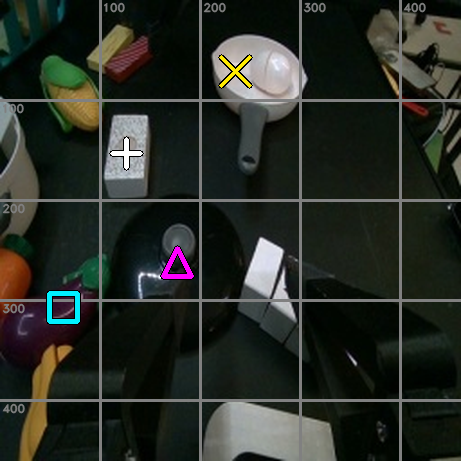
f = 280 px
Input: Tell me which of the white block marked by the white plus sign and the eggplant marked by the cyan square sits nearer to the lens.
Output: eggplant
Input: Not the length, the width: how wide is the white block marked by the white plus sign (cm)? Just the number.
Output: 3.9
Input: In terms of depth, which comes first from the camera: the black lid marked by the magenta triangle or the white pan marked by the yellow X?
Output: black lid
